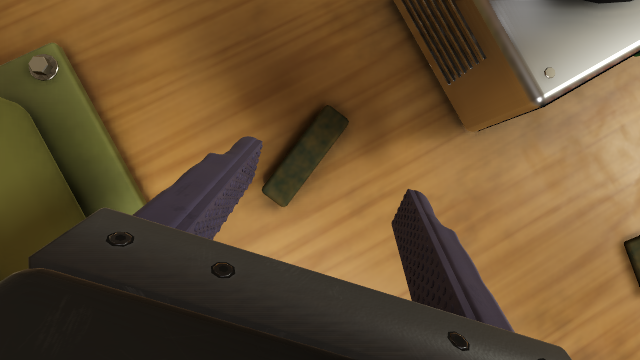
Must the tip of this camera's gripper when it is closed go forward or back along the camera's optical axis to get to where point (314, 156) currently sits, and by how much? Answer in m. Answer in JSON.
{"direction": "forward", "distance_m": 0.040}

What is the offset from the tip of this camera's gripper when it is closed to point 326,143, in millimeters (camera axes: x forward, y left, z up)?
(41, 1, 27)

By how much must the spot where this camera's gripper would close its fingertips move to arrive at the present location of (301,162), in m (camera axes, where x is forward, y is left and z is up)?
(0.039, 0.018, 0.014)

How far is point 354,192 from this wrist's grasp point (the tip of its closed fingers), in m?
0.061

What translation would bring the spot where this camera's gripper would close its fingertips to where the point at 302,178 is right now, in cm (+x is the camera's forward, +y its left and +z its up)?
(3.8, 1.7, 0.3)

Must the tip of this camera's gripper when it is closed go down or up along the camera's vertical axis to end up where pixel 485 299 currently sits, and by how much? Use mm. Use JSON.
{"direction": "down", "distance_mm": 36}

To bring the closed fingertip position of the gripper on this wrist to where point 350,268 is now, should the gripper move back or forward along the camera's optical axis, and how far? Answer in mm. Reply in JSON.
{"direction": "forward", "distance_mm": 54}

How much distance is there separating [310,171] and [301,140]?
0.022 m

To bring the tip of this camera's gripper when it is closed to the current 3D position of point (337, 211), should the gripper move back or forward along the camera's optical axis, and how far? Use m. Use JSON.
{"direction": "forward", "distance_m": 0.055}

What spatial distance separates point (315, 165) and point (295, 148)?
1.8 cm

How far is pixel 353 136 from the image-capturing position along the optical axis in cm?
24.6

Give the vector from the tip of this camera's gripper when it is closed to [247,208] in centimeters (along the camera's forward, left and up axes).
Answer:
(5.0, 5.6, -1.8)

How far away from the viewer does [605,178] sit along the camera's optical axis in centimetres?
26.2

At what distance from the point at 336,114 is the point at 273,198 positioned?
0.233 feet

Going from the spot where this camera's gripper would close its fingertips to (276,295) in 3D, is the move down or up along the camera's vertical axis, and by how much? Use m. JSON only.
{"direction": "down", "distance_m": 0.020}

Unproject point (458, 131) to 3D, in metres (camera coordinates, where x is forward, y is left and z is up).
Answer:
(0.253, -0.104, 0.036)

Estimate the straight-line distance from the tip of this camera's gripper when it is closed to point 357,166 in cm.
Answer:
6.4

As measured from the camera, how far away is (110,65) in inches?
9.18

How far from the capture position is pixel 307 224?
0.239 m

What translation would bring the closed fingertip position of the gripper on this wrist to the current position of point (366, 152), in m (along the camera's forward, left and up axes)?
(0.060, -0.029, 0.022)
